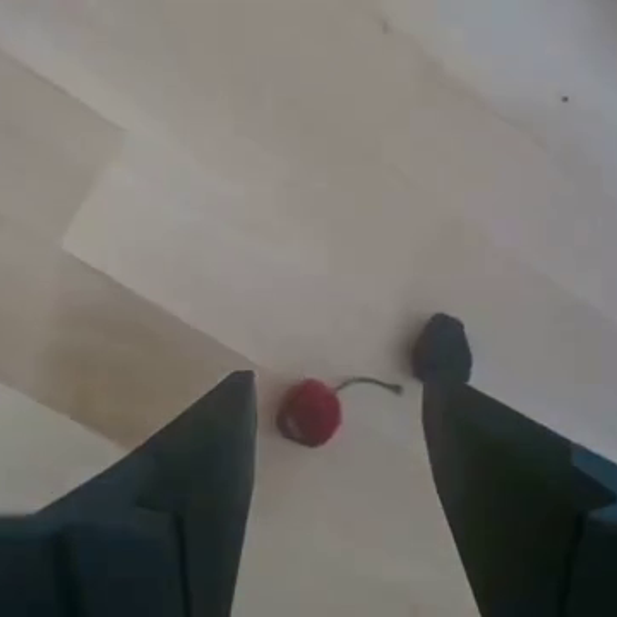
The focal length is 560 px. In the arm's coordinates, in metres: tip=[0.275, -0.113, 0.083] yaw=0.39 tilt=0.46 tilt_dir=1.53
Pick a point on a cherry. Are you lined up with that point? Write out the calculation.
Cherry: pixel (312, 413)
Where the gripper would land: (275, 374)
Offset right in the picture ≈ 0.013 m
Offset up in the picture ≈ -0.013 m
Picture right, in the arm's axes = (cos(yaw), sin(yaw)) = (cos(0.39), sin(0.39)) = (0.925, 0.380)
Picture up, in the arm's axes = (-sin(yaw), cos(yaw)) = (-0.380, 0.925)
Move = offset right × picture right + offset up × picture up = 0.013 × (0.925, 0.380) + (-0.013) × (-0.380, 0.925) = (0.017, -0.007) m
New position = tip + move = (0.275, -0.113) + (0.017, -0.007) = (0.292, -0.120) m
Distance to move = √(0.017² + (-0.007)²) = 0.018 m
Lined up (within 0.02 m)? 0.018 < 0.02, so yes
